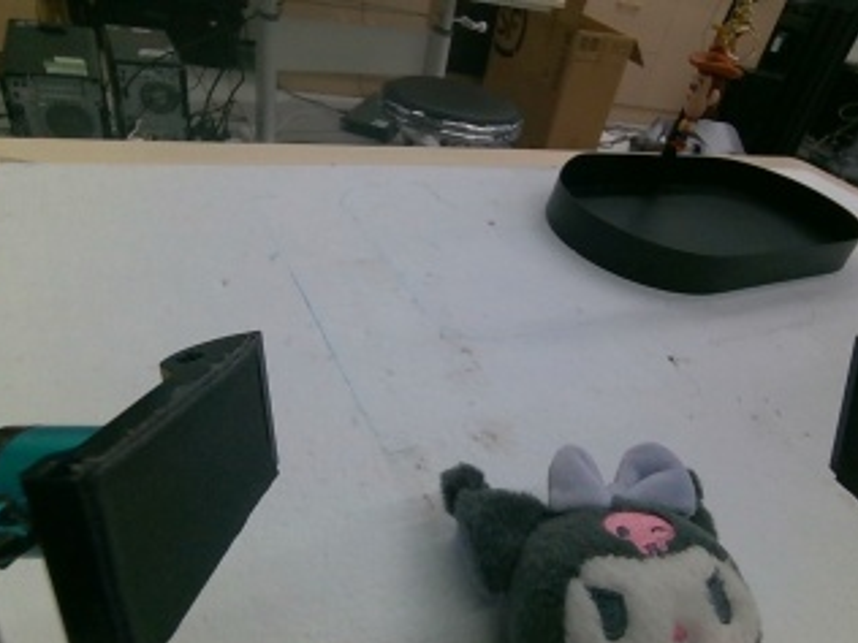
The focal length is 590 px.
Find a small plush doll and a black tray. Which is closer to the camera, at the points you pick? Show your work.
Small plush doll: pixel (606, 562), depth ≈ 14.8 cm
Black tray: pixel (699, 223), depth ≈ 49.0 cm
Compare the depths: 14.8 < 49.0
Answer: small plush doll
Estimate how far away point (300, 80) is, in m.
2.259
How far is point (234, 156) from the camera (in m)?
0.410
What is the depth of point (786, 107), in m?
2.539
